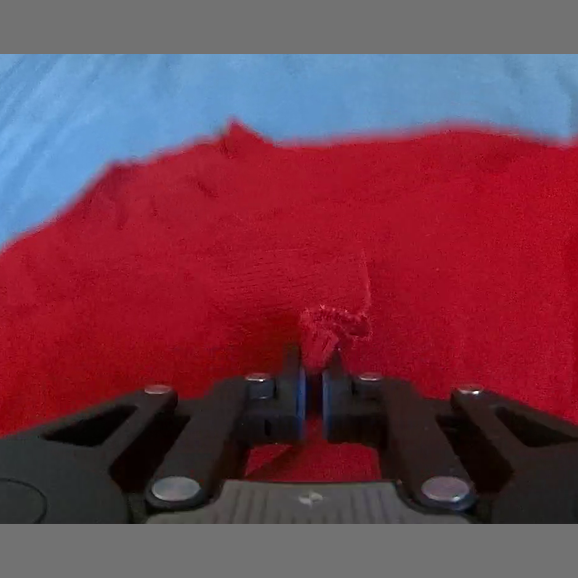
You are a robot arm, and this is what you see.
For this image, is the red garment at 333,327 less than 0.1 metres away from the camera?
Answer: No
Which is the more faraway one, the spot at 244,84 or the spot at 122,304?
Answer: The spot at 244,84
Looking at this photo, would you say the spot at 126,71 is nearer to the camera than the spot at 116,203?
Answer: No
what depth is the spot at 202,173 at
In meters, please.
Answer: About 0.252 metres
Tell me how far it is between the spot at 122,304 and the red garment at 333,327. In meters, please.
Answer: About 0.095 metres
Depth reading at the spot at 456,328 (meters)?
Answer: About 0.160 metres
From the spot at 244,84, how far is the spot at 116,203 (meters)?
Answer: About 0.138 metres
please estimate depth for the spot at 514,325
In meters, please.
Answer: About 0.154 metres
